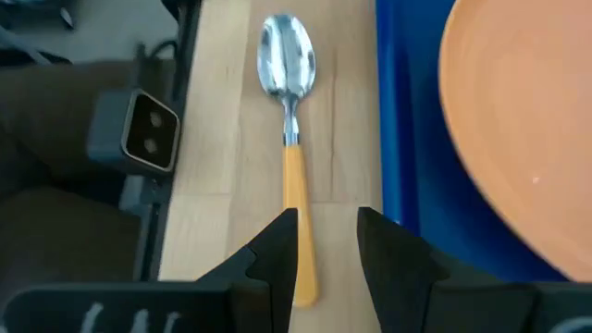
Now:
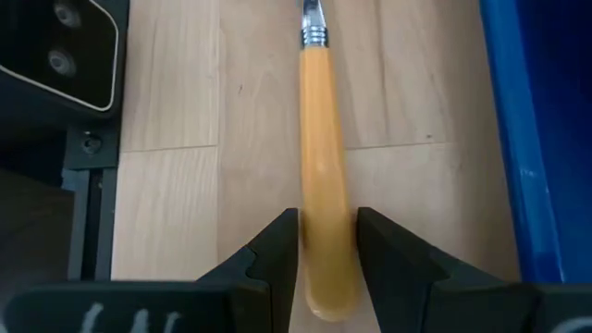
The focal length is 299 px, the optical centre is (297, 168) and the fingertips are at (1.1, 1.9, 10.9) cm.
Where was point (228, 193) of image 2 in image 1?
[234, 225]
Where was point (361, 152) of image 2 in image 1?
[317, 205]
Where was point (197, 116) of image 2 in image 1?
[220, 175]
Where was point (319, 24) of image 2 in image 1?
[294, 131]
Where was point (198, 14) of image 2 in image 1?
[226, 115]
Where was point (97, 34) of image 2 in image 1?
[168, 126]
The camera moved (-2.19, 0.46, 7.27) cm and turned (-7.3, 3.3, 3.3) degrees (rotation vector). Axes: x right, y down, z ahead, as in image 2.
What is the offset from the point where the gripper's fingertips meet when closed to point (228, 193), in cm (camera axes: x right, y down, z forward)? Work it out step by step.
Same point in image 1: (234, 225)
Lens distortion: small
Corrected for the turn = (234, 225) rotated by (7.3, -3.3, -3.3) degrees = (219, 191)
Shift in x = 219 − 228 = -9 px, too small to triangulate
Depth by eye ≈ 10.4 cm
Right of the camera = (x − centre x) × depth / focal length = (228 − 297) × 10.4 / 299 = -2.4 cm
Down from the camera = (y − centre y) × depth / focal length = (193 − 168) × 10.4 / 299 = 0.9 cm
Offset = (right, down, depth) − fingertips = (-2.4, 0.9, 10.4) − (1.1, 1.9, 10.9) = (-3.5, -1.0, -0.5) cm
Between the fingers? maybe
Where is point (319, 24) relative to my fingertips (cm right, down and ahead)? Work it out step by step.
Same point in image 1: (294, 131)
Lens distortion: small
Corrected for the turn = (294, 131) rotated by (7.3, -3.3, -3.3) degrees = (273, 92)
Shift in y = 92 − 24 = 68 px
Pixels from centre = 92 − 168 = -76 px
Depth = (focal length × move down − pixels from centre × move ahead) / shift = (299 × 0.46 − (-76) × 7.27) / 68 = (137.54 − (-552.52)) / 68 = 690.06 / 68 = 10.1 cm
Right of the camera = (x − centre x) × depth / focal length = (319 − 297) × 10.1 / 299 = 0.7 cm
Down from the camera = (y − centre y) × depth / focal length = (24 − 168) × 10.1 / 299 = -4.9 cm
Offset = (right, down, depth) − fingertips = (0.7, -4.9, 10.1) − (1.1, 1.9, 10.9) = (-0.4, -6.8, -0.8) cm
Between the fingers? no
